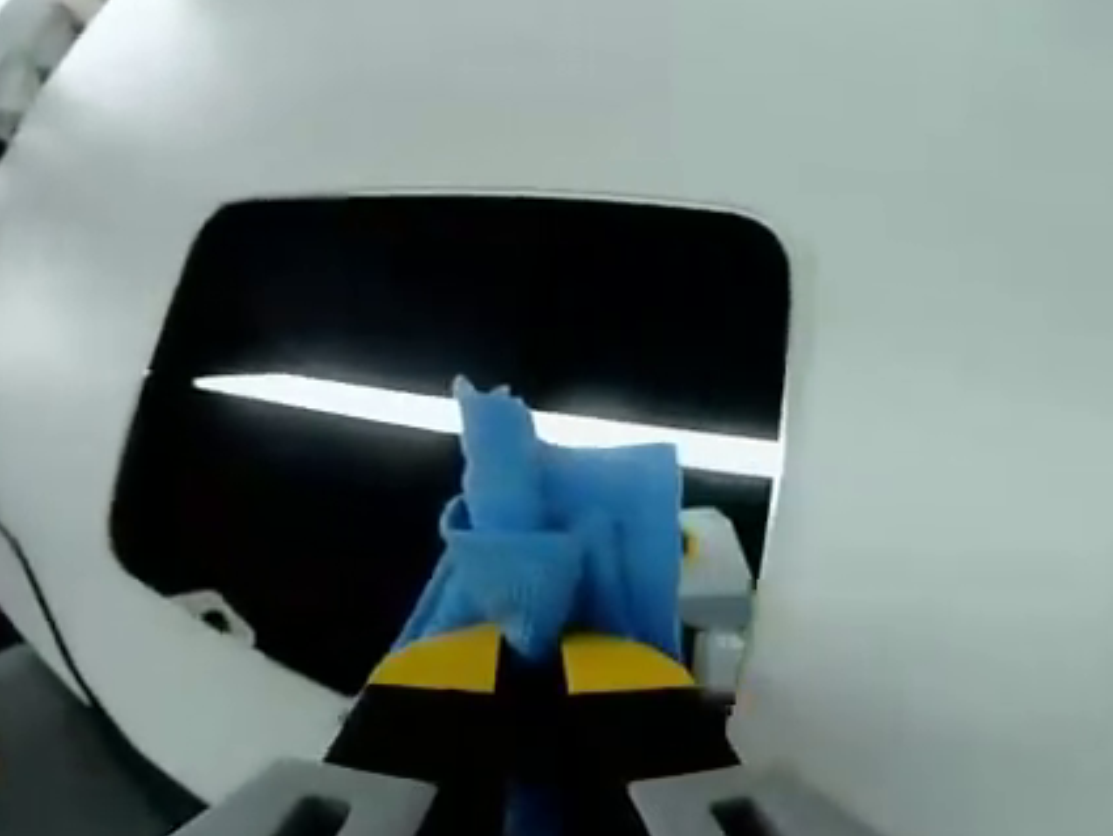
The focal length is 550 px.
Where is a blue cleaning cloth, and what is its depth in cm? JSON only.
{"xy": [564, 541], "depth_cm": 10.3}
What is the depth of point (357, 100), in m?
0.21
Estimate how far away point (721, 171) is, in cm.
15.7
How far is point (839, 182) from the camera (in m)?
0.14
